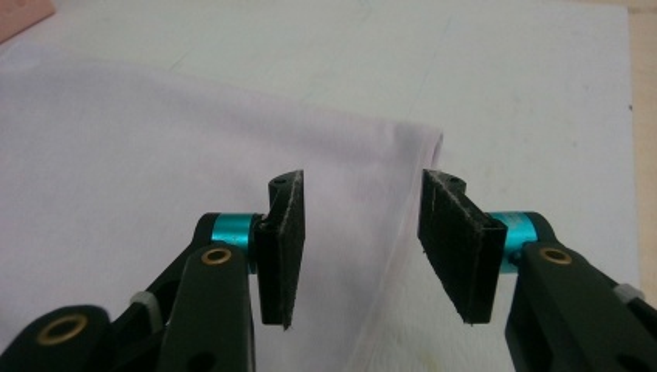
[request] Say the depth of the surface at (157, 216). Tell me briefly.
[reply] Measured from the camera, the surface at (157, 216) is 194 mm away.
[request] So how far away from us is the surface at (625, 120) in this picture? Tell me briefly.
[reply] Measured from the camera, the surface at (625, 120) is 195 mm away.
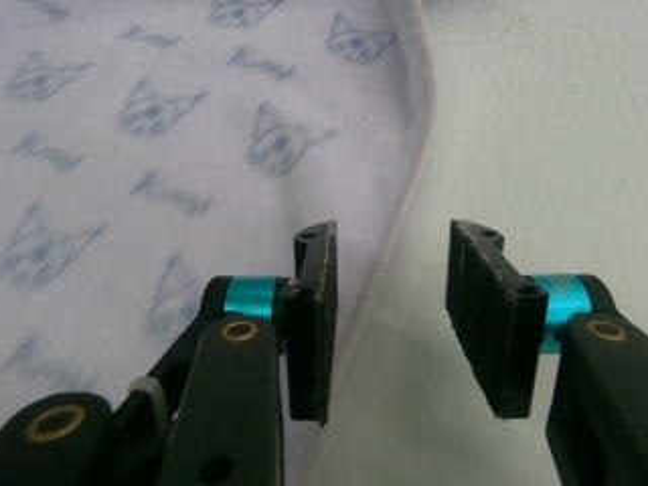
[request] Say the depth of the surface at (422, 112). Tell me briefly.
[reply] Measured from the camera, the surface at (422, 112) is 151 mm away.
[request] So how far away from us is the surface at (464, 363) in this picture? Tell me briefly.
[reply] Measured from the camera, the surface at (464, 363) is 111 mm away.
